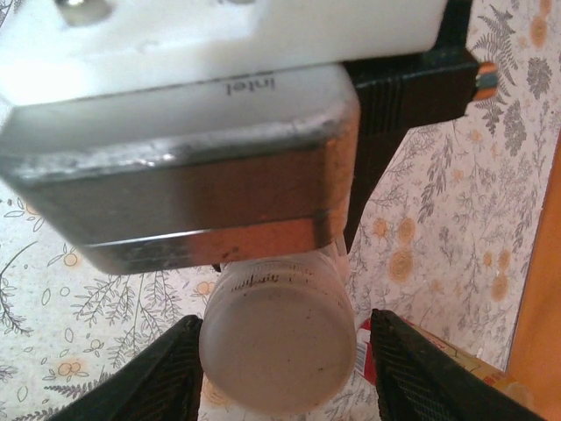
Prompt: Please determine how far apart the spot at (247, 355) and the spot at (367, 296) are. Measure in centimetres.
Response: 30.8

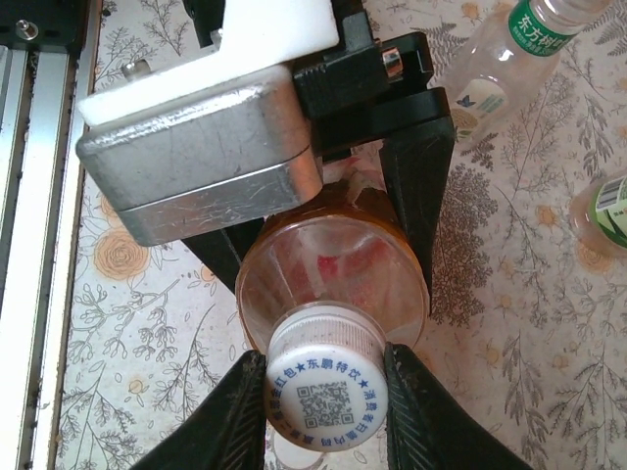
Prompt: Please determine how far apart the spot at (306, 213) and the spot at (394, 434) are. Measure in centimetres.
Response: 6.5

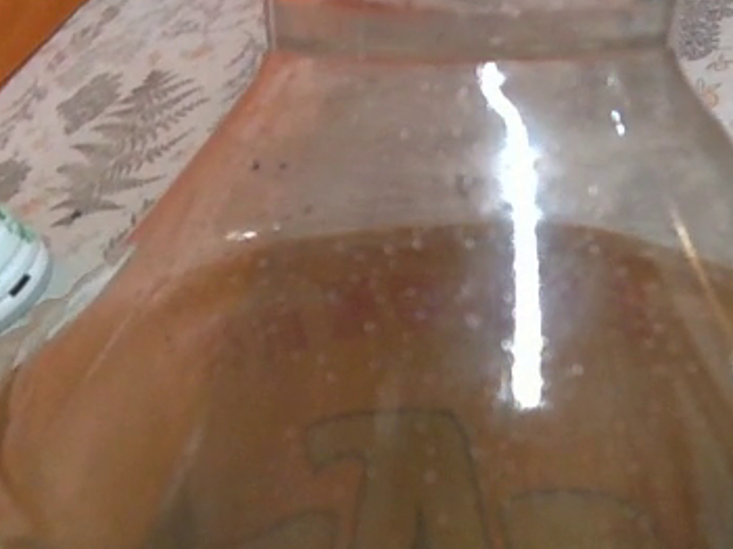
Prompt: Please determine how far apart the spot at (706, 17) and the spot at (690, 17) are. Measure in centimetres.
Response: 0.8

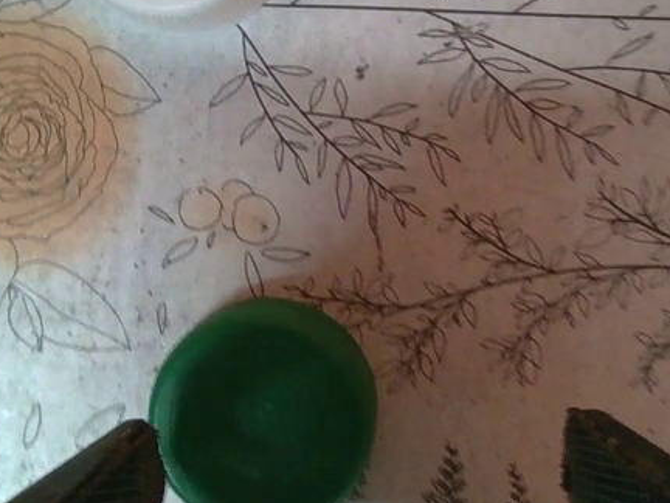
Prompt: Please determine how far apart the spot at (574, 272) and the spot at (127, 5) are. Measure in centimetres.
Response: 9.0

